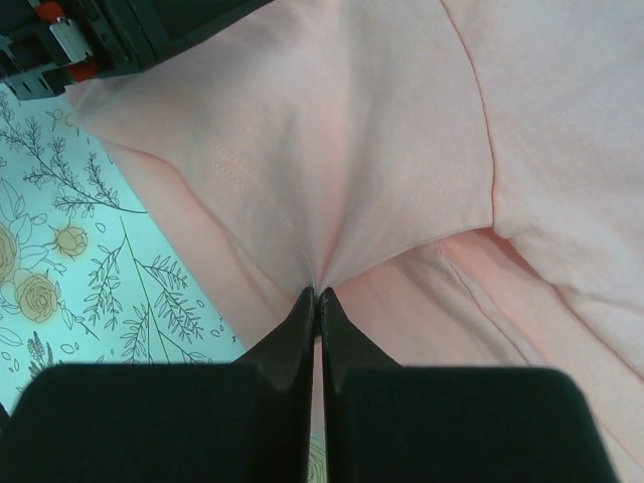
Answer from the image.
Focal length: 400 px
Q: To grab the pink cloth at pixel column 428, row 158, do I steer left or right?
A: right
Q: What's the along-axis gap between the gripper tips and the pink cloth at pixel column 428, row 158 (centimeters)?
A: 5.2 centimeters
